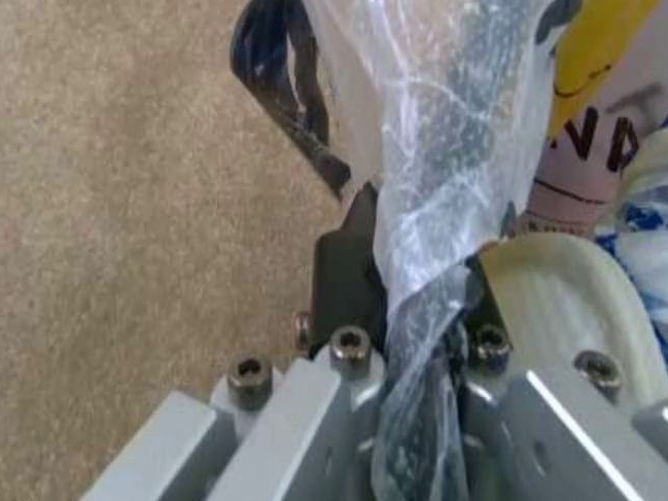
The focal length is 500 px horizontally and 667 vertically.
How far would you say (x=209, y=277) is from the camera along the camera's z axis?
39.1cm

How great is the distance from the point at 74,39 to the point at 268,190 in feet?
0.695

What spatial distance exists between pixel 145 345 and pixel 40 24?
0.264m

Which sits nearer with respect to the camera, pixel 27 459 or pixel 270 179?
pixel 27 459

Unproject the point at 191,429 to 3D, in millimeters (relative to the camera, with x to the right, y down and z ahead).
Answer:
(-22, 21, 80)

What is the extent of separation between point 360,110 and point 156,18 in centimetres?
43.8

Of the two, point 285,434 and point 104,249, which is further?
point 104,249

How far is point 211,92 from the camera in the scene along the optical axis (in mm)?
463

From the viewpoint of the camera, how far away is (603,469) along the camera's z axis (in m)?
0.070

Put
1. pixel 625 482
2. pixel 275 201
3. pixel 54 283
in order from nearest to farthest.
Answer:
pixel 625 482 < pixel 54 283 < pixel 275 201

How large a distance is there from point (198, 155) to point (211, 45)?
0.102m

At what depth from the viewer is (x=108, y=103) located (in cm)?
43.7

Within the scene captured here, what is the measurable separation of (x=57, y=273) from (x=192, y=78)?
0.177 m

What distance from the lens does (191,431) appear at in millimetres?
79

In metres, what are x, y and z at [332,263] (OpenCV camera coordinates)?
(0.000, 0.002, 0.117)

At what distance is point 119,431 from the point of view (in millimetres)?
337

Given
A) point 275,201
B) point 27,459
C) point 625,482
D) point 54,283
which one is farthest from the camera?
point 275,201

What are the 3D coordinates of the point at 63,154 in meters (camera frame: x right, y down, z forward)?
(-0.221, -0.059, 0.410)

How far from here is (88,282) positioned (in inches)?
14.67

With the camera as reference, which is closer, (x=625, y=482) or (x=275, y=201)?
(x=625, y=482)

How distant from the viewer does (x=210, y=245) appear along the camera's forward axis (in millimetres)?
402

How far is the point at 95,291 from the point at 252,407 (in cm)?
32.0

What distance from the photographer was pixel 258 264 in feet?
1.324
